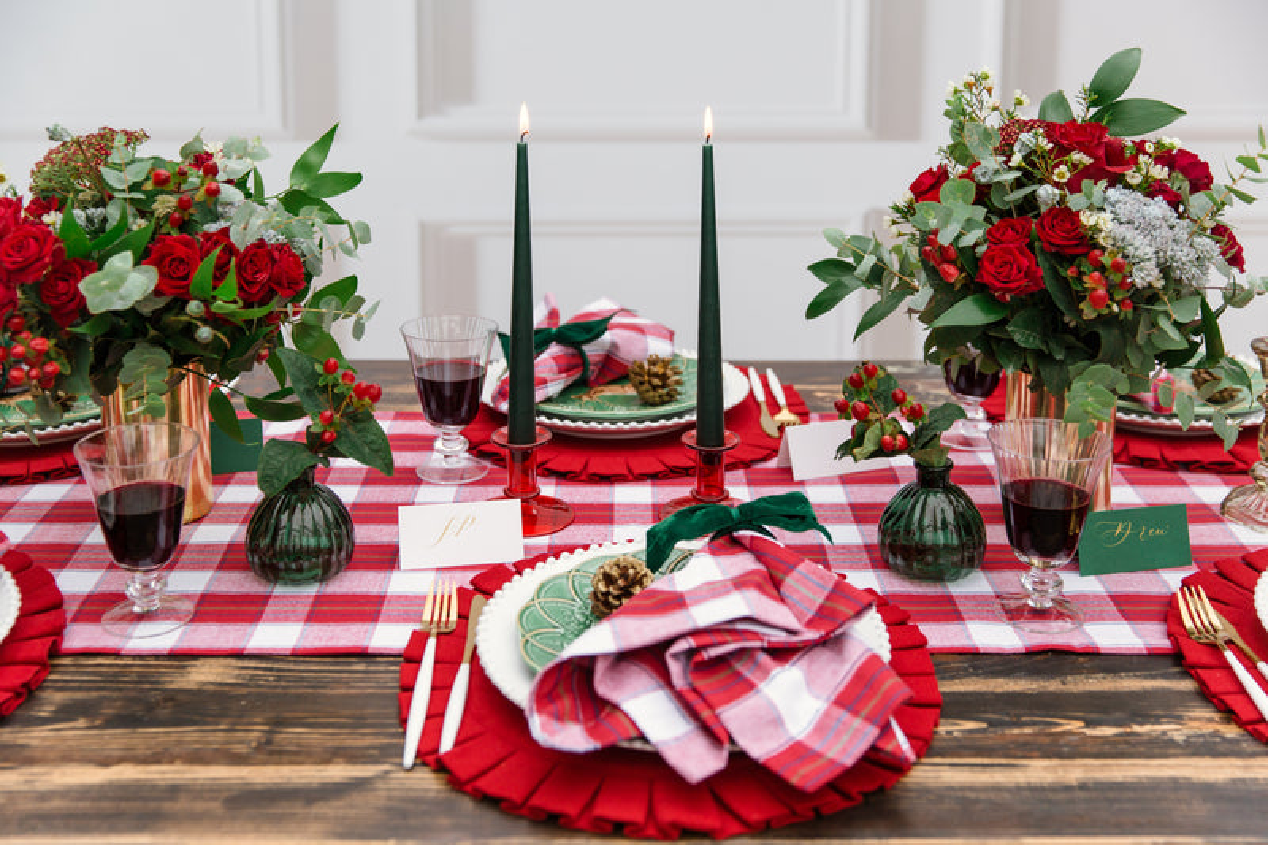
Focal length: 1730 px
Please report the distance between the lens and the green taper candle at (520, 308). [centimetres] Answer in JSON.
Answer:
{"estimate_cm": 140.3}
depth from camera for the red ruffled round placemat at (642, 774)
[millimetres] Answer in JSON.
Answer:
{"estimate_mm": 1083}
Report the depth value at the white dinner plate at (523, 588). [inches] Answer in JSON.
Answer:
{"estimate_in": 49.2}
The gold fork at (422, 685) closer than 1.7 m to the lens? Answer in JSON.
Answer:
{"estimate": true}
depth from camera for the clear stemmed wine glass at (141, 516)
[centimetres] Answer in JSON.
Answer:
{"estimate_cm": 123.9}
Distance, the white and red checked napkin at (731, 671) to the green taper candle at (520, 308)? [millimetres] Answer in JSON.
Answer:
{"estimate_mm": 418}
